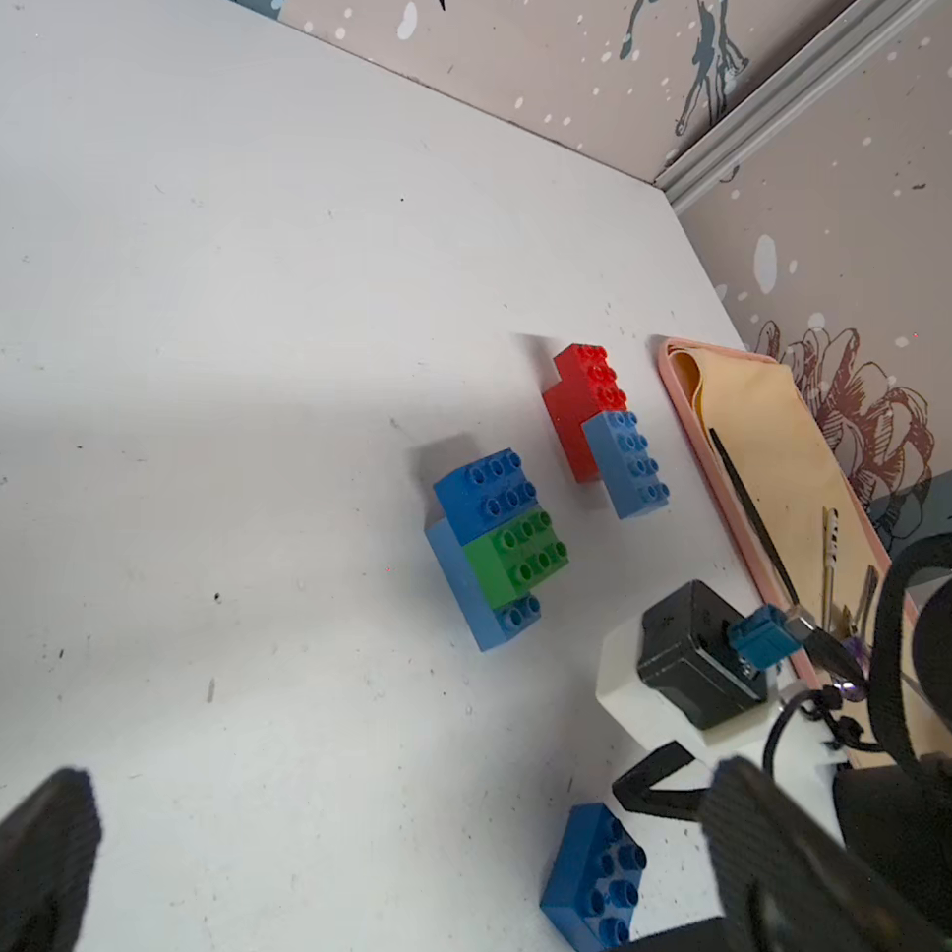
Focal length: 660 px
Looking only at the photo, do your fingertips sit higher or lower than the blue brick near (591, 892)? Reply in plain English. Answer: In the photo, the fingertips appear higher than the blue brick near (591, 892).
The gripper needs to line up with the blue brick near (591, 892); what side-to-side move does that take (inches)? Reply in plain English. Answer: Lining my fingers up with the blue brick near (591, 892) takes a sideways move of 3.3 in right.
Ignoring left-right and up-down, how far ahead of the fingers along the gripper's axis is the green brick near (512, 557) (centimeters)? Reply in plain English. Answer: Counting only the direction the gripper points, the green brick near (512, 557) is ahead of the jaw tips by 19.4 cm.
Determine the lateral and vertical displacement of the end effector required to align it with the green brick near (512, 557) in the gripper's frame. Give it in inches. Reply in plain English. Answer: In the gripper's frame, pointing the fingers straight at the green brick near (512, 557) calls for a shift of 2.3 in right and 4.5 in down.
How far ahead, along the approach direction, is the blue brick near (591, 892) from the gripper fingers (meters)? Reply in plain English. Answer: The approach depth from the fingertips to the blue brick near (591, 892) is about 0.102 m.
